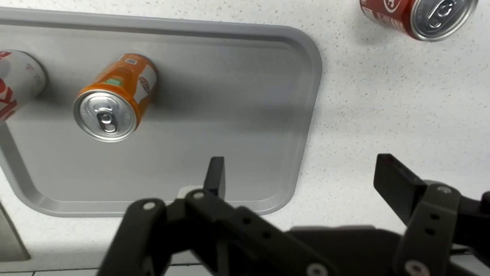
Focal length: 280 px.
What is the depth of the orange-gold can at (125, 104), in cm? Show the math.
Actual span ≈ 5.7 cm
Endpoints: (98, 74), (140, 121)
Span in pixels = √((140 − 98)² + (121 − 74)²) = 63 px
Distance = focal length × actual span ÷ span in pixels = 280 × 5.7 ÷ 63 = 25.3 cm
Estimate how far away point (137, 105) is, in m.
0.257
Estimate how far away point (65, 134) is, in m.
0.373
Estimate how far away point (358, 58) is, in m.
0.354
